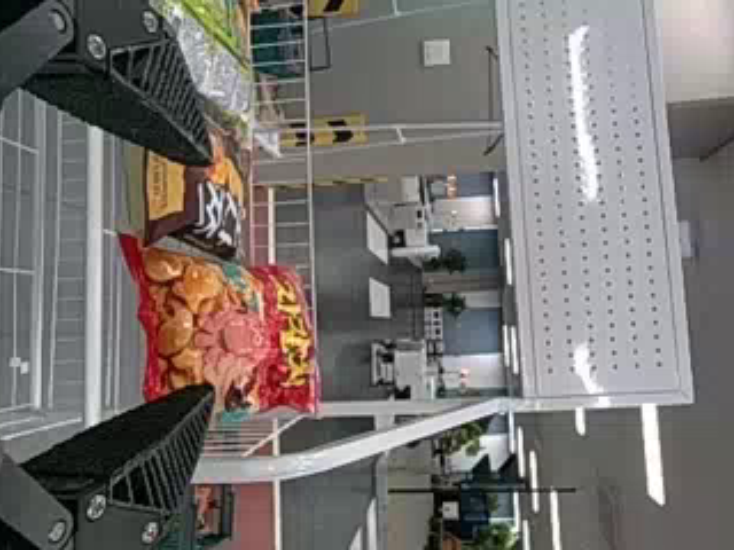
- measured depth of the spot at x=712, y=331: 9 ft.
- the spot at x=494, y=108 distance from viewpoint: 7 ft.
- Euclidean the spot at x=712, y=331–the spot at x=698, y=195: 3 ft.
